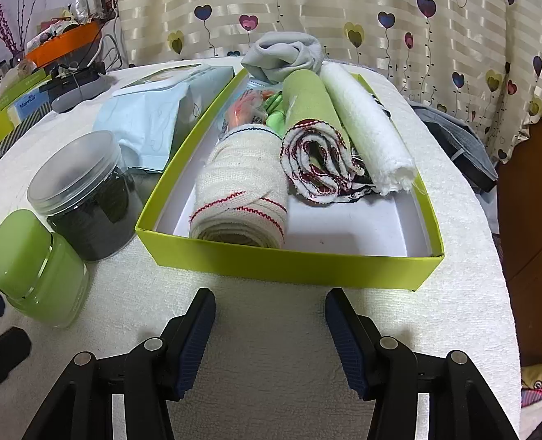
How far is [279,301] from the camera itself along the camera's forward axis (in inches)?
4.81

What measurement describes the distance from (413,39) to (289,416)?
81.7cm

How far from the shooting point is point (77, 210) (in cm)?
10.6

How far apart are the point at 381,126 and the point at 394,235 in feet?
0.22

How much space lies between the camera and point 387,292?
0.12 meters

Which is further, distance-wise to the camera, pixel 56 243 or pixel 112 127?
pixel 112 127

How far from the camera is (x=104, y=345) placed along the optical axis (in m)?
0.10

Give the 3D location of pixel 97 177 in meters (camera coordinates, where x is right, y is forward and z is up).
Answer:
(-0.091, 0.110, 0.024)

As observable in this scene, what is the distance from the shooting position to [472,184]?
41.9 centimetres

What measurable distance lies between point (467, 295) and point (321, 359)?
0.332 ft

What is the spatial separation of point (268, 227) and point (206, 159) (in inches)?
4.01

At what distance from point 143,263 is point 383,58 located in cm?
71.8

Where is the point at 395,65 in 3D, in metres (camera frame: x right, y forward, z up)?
(0.344, 0.542, 0.433)

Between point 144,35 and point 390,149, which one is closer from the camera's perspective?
point 390,149

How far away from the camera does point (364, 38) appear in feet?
1.66

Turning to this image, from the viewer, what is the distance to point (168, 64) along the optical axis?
0.44m

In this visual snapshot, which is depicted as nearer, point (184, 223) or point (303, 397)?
point (303, 397)

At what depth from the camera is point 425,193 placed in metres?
0.13

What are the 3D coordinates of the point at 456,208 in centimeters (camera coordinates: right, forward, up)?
(14.9, 16.3, 1.1)

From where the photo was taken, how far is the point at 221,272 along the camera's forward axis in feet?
0.42

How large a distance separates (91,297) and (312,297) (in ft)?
0.43

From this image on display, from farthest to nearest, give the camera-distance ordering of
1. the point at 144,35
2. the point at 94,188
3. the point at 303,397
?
the point at 144,35
the point at 94,188
the point at 303,397

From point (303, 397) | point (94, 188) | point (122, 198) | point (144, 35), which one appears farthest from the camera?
point (144, 35)
